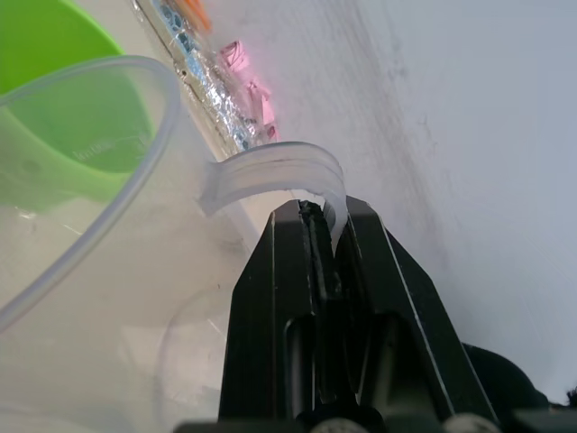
The point at (250, 48) has a depth from the camera of 60.6 centimetres.
The depth of the point at (296, 18) is 58.2 centimetres.
Measured point to point, the point at (452, 71) and the point at (438, 304) are 60.8 centimetres apart.
In camera coordinates, the point at (407, 218) has a depth of 79.7 centimetres.
